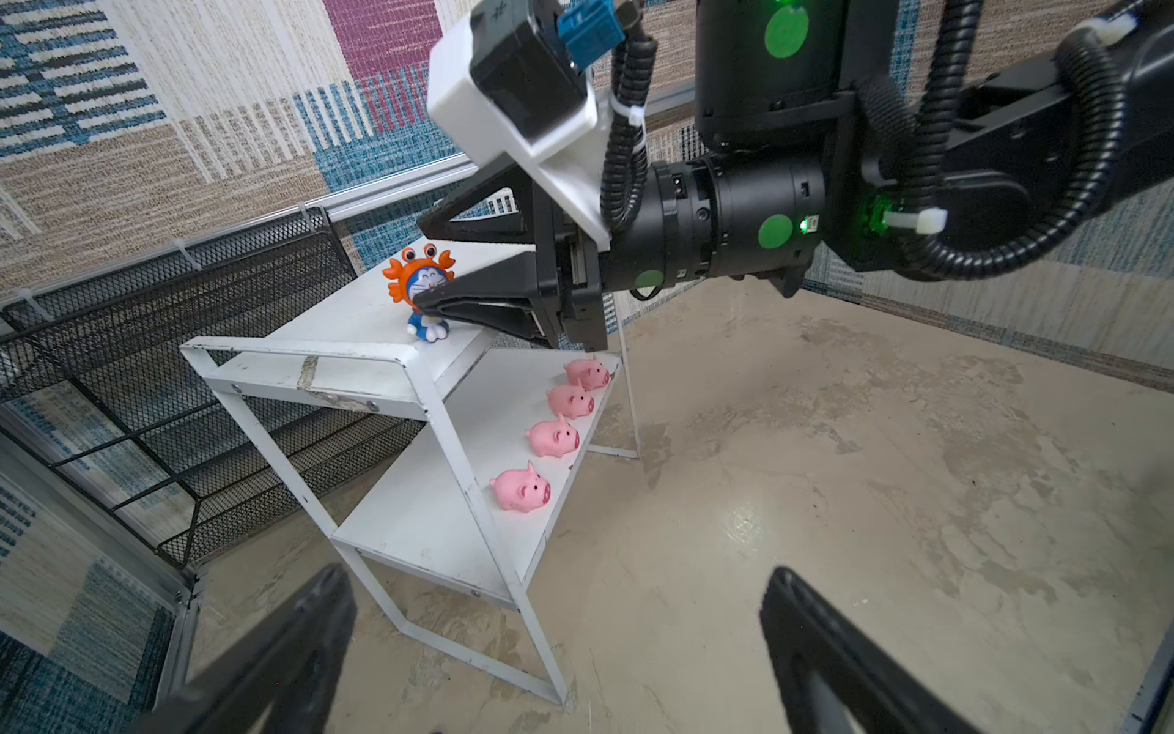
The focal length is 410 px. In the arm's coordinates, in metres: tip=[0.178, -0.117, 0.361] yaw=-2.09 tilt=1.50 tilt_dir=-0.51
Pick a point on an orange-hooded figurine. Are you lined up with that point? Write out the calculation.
Orange-hooded figurine: pixel (421, 285)
Where the gripper would land if lowered vertically: below the picture
Gap right in the picture ≈ -0.073 m
Gap up in the picture ≈ 0.164 m
Picture right, in the arm's axes = (cos(yaw), sin(yaw)) = (cos(-2.09), sin(-2.09)) = (-0.496, -0.868)
Picture up, in the arm's axes = (-sin(yaw), cos(yaw)) = (0.868, -0.496)
Move = gap right × picture right + gap up × picture up = -0.073 × (-0.496, -0.868) + 0.164 × (0.868, -0.496) = (0.179, -0.018) m
Target = tip + move = (0.178, -0.117) + (0.179, -0.018) = (0.357, -0.135) m
Distance to move = √(0.179² + (-0.018)²) = 0.180 m
Lined up (within 0.02 m)? 0.180 ≥ 0.02, so no
